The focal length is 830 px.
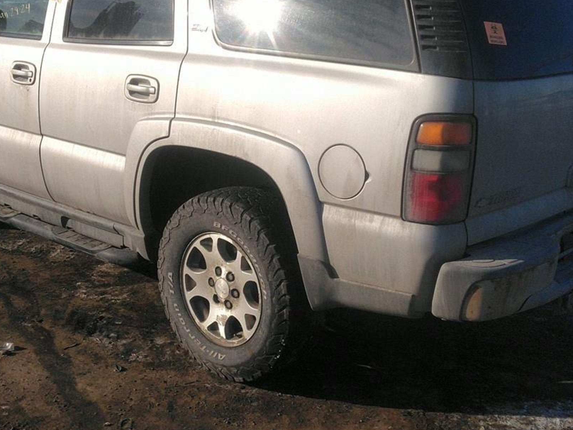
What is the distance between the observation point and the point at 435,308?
9.57 ft

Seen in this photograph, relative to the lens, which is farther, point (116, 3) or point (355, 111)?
point (116, 3)

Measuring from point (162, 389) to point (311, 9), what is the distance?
167 centimetres

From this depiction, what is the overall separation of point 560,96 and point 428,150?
74cm

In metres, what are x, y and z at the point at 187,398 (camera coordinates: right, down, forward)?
(-0.41, 0.75, 3.41)

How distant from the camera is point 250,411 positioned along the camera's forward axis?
3.35 metres

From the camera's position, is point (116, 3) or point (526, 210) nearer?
point (526, 210)

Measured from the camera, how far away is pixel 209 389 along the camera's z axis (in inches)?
138

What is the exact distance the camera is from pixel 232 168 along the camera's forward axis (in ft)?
11.8

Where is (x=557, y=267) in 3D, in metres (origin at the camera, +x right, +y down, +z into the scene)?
(1.07, 0.20, 3.33)

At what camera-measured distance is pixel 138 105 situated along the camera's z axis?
3.62 metres

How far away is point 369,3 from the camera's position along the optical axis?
3.01 m

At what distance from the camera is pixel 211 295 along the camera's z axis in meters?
3.55

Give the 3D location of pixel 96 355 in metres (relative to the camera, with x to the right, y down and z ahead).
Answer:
(-0.85, 0.63, 3.72)

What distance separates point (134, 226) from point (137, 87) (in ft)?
2.14

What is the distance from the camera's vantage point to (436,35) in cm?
285

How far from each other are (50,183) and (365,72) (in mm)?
1949

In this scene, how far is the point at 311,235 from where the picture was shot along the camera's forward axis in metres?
3.10

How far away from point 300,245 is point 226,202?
41 cm

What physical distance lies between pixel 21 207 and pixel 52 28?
39.0 inches

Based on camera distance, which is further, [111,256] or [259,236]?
[111,256]
